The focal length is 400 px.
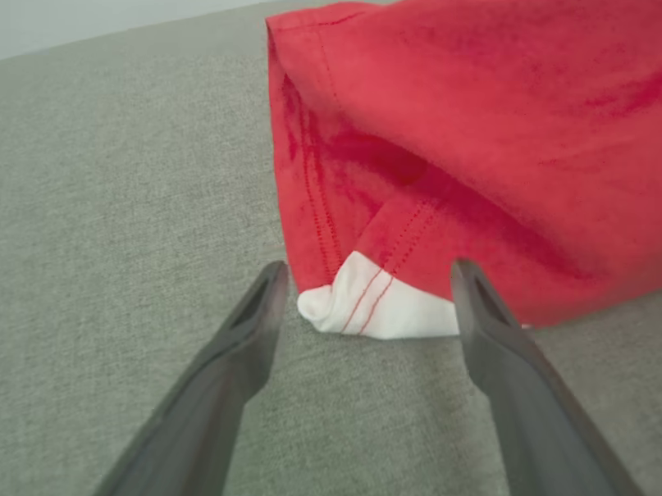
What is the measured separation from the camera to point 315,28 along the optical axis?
0.158 m

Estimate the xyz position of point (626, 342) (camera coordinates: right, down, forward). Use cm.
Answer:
(9.7, 3.1, 12.2)

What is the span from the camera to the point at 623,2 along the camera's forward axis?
0.137 metres

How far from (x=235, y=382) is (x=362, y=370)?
0.058m

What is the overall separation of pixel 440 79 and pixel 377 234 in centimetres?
6.0

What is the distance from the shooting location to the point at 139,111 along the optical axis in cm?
22.8

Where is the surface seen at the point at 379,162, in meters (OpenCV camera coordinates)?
(0.019, -0.033, 0.157)

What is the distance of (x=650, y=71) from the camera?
13.8cm

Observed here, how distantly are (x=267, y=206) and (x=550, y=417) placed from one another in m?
0.132

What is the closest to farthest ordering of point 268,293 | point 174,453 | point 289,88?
point 174,453 → point 268,293 → point 289,88

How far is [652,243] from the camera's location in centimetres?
11.3

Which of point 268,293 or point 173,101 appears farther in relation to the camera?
point 173,101

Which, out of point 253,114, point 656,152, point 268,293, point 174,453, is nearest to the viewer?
point 174,453

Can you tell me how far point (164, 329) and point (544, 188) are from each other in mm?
135

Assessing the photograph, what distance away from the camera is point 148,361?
13.8cm

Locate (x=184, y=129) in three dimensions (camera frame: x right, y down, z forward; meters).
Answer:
(-0.074, -0.059, 0.210)

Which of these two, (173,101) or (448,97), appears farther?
(173,101)

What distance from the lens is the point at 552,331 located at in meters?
0.128

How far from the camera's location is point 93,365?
0.139 metres

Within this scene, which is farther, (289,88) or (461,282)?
(289,88)

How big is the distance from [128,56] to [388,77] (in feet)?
0.728

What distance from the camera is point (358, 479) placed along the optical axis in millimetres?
110

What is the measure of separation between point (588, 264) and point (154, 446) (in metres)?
0.120
